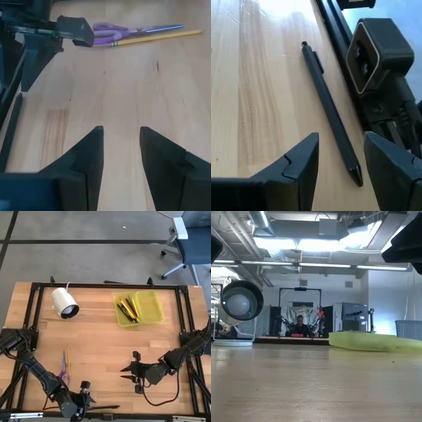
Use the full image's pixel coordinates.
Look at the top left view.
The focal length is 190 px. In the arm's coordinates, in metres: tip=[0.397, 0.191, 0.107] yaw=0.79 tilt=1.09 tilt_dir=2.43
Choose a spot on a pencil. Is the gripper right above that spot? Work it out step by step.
Pencil: at (166, 36)
Going straight down, the gripper lands at: (128, 195)
Gap right in the picture: about 0.094 m
Gap up in the picture: about 0.273 m
Picture right, in the arm's axes = (cos(yaw), sin(yaw)) = (cos(0.79), sin(0.79)) = (0.704, 0.710)
Picture up, in the arm's axes = (-sin(yaw), cos(yaw)) = (-0.710, 0.704)
Move = gap right * picture right + gap up * picture up = 0.094 * (0.704, 0.710) + 0.273 * (-0.710, 0.704) = (-0.128, 0.259) m
New position = tip + move = (0.397, 0.191) + (-0.128, 0.259) = (0.269, 0.450) m
Length of the move = sqrt((-0.128)^2 + 0.259^2) = 0.289 m
Lined up (within 0.02 m)? 0.289 >= 0.02, so no
